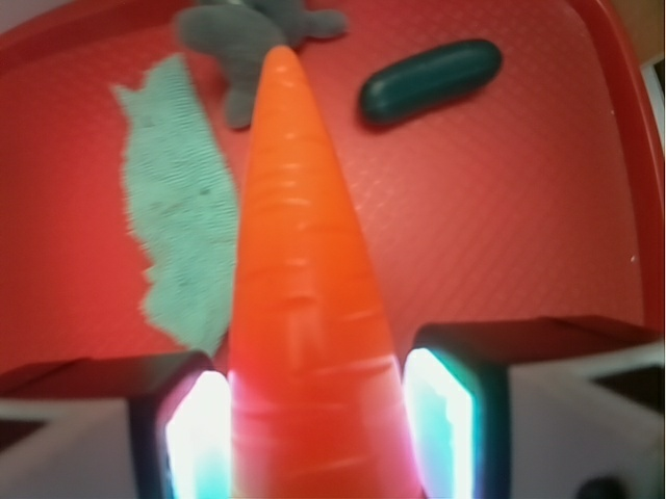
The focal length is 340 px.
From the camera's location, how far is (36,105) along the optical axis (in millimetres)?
176

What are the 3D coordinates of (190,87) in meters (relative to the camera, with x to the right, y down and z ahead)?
(-0.062, -0.082, 0.165)

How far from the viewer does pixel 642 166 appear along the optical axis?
167mm

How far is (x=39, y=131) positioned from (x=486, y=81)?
0.774ft

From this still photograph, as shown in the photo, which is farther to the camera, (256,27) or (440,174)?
(440,174)

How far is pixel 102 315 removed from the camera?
17.6 centimetres

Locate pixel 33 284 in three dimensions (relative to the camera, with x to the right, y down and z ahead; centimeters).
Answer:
(-15.5, 1.6, 17.7)

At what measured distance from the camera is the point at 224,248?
15.8 cm

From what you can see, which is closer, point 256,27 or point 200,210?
point 256,27

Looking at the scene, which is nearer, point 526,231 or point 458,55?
point 458,55

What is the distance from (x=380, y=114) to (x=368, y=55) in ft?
0.133

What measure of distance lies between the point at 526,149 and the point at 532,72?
4.3 cm

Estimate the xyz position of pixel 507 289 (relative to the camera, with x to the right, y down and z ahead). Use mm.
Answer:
(98, 18, 173)

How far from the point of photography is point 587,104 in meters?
0.173

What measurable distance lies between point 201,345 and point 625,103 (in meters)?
0.256

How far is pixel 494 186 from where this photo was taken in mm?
173

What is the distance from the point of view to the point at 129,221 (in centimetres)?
17.3

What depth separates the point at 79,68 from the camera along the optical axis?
0.576ft

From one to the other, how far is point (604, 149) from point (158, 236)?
23.7 cm

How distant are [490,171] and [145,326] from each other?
0.643 ft

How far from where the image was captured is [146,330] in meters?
0.176
